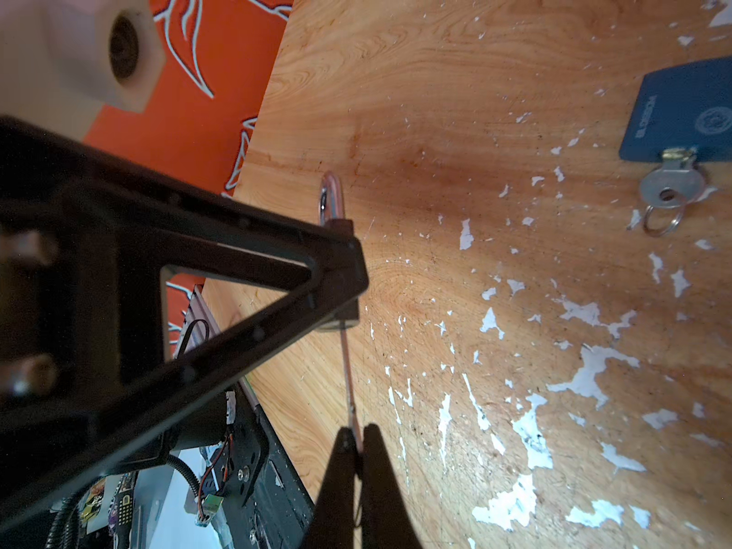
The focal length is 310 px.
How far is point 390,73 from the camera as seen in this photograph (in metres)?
0.292

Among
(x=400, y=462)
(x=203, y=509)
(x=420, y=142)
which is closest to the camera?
(x=400, y=462)

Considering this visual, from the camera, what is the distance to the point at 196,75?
51.6 centimetres

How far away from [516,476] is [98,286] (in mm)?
186

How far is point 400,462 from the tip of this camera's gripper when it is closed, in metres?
0.132

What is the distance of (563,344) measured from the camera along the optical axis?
0.505 feet

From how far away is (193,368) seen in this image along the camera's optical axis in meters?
0.062

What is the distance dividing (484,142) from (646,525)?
0.194 meters

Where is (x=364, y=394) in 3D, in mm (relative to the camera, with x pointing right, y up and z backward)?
(-1, -86, -240)

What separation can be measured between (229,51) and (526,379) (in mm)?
651

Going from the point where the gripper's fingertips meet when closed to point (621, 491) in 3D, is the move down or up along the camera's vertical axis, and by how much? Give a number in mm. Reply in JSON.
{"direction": "down", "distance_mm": 35}

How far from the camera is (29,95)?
0.084 metres

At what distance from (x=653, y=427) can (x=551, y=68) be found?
18.1 centimetres

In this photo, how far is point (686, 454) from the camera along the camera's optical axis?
12.0cm

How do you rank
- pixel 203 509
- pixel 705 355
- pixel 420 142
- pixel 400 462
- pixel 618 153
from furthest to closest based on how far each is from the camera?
pixel 203 509, pixel 420 142, pixel 400 462, pixel 618 153, pixel 705 355

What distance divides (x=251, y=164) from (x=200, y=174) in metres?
0.127

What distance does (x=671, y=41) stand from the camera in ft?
0.477

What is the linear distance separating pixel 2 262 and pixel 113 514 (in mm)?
849

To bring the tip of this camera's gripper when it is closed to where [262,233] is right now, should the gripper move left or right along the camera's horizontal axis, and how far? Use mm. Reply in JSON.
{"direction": "left", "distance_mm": 23}

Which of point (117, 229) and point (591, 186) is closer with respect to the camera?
point (117, 229)

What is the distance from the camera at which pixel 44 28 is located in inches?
3.18

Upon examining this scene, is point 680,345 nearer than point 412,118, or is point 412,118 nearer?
point 680,345

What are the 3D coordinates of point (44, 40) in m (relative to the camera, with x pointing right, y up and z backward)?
(-0.090, 0.061, -0.082)

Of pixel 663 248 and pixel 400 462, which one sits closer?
pixel 663 248

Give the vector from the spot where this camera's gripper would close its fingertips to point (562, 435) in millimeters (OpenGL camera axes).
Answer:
(95, -23, -52)

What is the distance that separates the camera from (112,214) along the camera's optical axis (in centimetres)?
6.6

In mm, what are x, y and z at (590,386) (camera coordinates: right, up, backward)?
(102, -48, -144)
